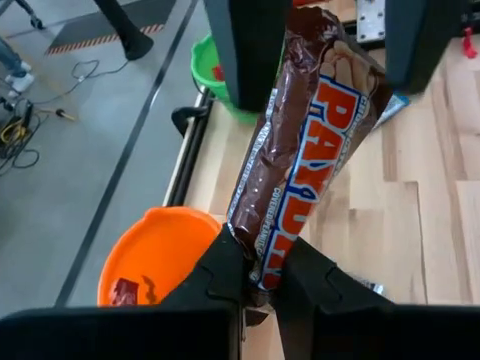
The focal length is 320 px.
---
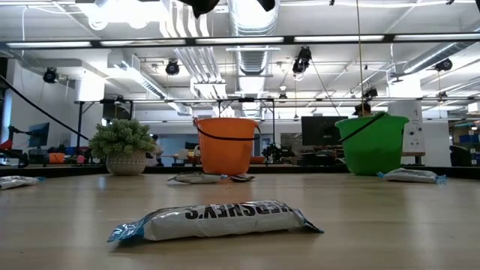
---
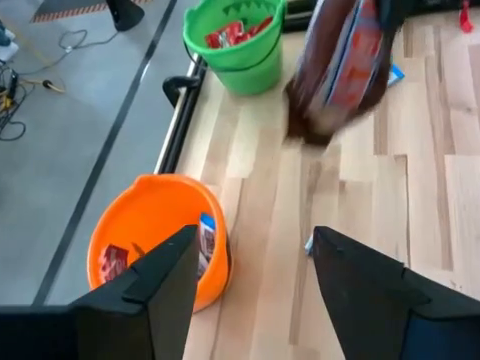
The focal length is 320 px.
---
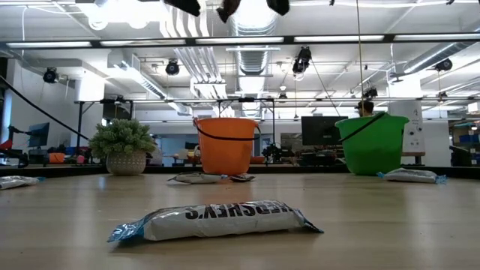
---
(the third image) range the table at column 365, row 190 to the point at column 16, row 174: 2314 mm
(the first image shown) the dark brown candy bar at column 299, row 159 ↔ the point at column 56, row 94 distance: 3201 mm
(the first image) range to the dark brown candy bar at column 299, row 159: 79 mm
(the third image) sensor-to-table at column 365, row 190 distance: 452 mm
